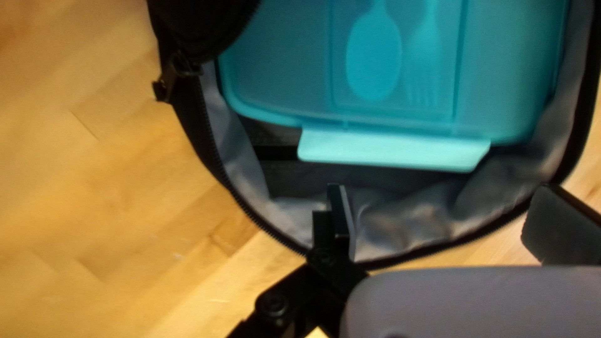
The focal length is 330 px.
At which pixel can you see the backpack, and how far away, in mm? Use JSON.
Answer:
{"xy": [212, 151], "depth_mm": 167}

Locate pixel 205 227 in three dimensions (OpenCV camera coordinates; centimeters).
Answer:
(-7.8, 4.3, 27.8)

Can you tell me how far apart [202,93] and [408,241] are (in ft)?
0.499

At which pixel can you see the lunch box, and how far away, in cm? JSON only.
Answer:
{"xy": [501, 69], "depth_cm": 21.1}

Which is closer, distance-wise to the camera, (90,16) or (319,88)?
(319,88)

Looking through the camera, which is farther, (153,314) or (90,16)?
(153,314)

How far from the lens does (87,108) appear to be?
0.823 ft

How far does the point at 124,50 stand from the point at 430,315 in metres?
0.273

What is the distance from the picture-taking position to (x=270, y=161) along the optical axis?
0.859ft

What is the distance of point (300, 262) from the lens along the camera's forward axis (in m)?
0.297

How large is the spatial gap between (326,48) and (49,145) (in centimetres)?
21.6

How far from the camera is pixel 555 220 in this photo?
133 mm

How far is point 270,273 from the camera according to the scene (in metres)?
0.293

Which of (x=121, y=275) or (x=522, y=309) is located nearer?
(x=522, y=309)

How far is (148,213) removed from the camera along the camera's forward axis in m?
0.267

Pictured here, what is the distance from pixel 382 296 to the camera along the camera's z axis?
0.076 m

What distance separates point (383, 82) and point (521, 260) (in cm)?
28.0

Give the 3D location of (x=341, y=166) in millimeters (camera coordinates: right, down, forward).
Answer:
(35, -9, 268)

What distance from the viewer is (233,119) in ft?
0.595
